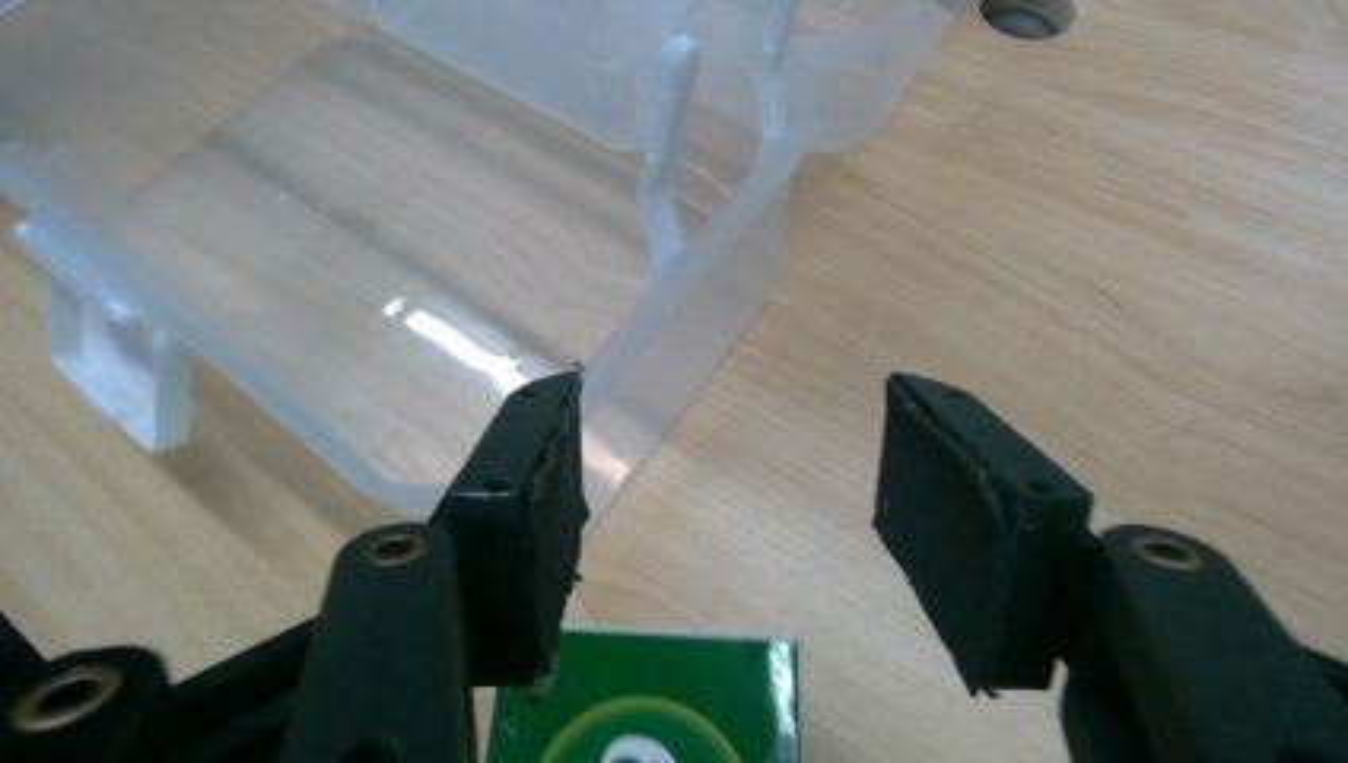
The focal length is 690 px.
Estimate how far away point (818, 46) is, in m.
0.372
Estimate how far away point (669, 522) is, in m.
0.262
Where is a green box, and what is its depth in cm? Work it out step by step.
Pixel: (656, 697)
Opposite edges: (500, 696), (796, 696)
Size in pixels = 796 - 500 = 296 px
Real size ≈ 7.1 cm
Distance = focal length * real size / size in pixels = 690 * 7.1 / 296 = 16.6 cm
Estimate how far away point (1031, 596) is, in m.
0.072
